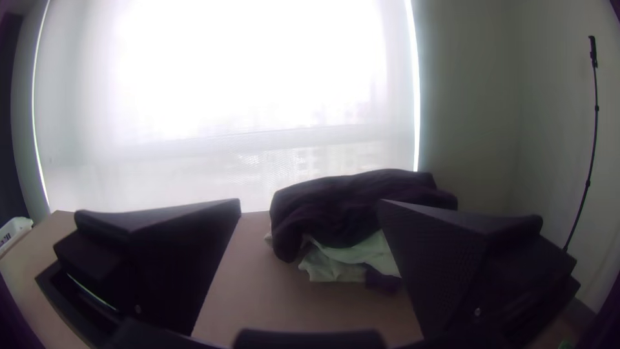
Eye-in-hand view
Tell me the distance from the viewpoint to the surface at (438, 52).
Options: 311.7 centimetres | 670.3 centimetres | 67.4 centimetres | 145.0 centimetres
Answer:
67.4 centimetres
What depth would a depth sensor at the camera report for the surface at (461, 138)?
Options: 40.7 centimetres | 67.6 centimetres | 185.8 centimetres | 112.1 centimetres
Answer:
67.6 centimetres
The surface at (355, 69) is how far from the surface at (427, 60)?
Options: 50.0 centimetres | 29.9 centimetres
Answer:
29.9 centimetres
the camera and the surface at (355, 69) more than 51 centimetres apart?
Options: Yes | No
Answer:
Yes
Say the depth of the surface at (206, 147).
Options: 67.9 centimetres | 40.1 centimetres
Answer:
67.9 centimetres
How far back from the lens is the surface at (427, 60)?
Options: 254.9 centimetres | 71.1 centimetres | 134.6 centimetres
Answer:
71.1 centimetres
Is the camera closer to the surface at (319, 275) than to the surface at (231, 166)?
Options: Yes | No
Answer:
Yes
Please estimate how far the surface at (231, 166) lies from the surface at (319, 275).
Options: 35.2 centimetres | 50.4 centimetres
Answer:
50.4 centimetres
